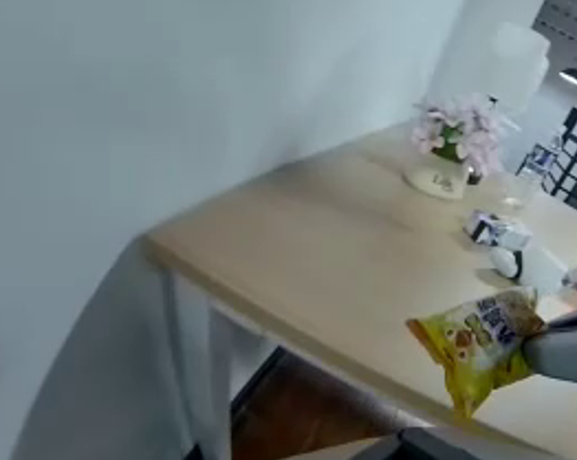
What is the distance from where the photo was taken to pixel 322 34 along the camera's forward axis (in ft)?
1.50

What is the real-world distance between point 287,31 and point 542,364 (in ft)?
1.44

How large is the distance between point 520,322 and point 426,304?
17.1 cm

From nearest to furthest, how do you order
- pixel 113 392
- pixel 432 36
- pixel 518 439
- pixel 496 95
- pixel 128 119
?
1. pixel 518 439
2. pixel 128 119
3. pixel 113 392
4. pixel 496 95
5. pixel 432 36

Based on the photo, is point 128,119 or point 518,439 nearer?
point 518,439

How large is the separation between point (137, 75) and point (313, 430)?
0.97 meters

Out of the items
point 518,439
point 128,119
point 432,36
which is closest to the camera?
point 518,439

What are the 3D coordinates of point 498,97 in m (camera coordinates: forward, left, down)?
(0.616, -0.443, -0.311)

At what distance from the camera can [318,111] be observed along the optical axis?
56.0 centimetres

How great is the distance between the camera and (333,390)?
102.2cm

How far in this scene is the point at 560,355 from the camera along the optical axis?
13.2 centimetres

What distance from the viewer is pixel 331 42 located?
0.49m

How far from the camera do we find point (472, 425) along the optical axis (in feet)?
0.70

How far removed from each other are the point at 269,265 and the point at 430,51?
3.209 ft

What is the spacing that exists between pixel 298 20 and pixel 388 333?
39.1 cm

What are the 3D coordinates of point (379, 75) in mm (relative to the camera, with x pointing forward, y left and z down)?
(714, -191, -358)

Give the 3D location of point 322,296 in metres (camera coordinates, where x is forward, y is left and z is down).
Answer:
(0.317, -0.031, 0.064)

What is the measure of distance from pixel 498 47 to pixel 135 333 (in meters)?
0.83

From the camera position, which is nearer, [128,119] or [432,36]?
[128,119]

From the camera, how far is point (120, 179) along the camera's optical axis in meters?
0.31

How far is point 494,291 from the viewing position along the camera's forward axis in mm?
372

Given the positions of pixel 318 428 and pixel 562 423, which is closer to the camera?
pixel 562 423

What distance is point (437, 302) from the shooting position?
337mm
